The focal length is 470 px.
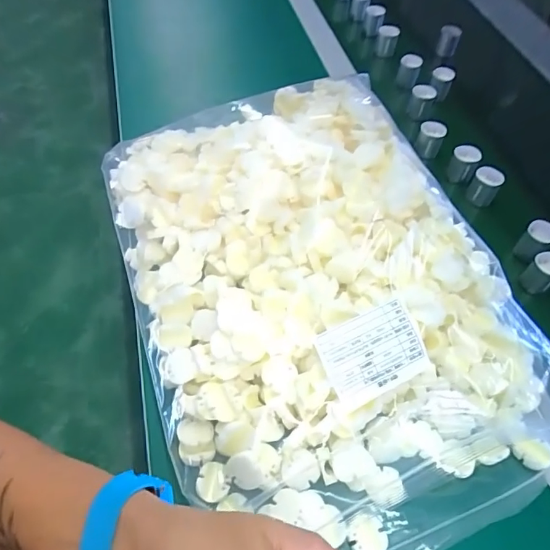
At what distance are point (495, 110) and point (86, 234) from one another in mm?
1459

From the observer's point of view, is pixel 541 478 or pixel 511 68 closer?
pixel 541 478

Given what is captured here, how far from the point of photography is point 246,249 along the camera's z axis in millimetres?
424

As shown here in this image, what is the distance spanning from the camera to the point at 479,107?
5.356ft

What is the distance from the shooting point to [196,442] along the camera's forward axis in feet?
1.154

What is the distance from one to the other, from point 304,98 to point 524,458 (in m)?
0.389

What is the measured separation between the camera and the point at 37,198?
1671 mm

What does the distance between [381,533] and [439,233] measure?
241 millimetres

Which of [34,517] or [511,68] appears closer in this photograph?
[34,517]

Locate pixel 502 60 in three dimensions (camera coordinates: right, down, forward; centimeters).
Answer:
(73.5, -69.5, 151.8)

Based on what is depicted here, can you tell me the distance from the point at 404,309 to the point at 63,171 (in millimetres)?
1654

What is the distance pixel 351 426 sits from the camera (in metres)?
0.335

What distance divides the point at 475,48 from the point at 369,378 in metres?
1.516

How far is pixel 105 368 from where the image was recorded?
1.213 meters

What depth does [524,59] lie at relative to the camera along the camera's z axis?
1.508 metres

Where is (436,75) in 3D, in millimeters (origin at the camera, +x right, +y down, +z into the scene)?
(222, -273, 643)

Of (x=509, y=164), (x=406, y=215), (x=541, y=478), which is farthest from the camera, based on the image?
(x=509, y=164)

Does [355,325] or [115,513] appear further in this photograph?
[355,325]

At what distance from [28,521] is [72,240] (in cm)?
146.0

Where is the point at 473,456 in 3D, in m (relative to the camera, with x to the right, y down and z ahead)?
(0.153, 0.140, 0.362)

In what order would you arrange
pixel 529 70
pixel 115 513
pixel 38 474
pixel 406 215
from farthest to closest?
pixel 529 70 > pixel 406 215 > pixel 38 474 > pixel 115 513

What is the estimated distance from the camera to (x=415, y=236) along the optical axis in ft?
1.346

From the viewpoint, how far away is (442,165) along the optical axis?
584 millimetres
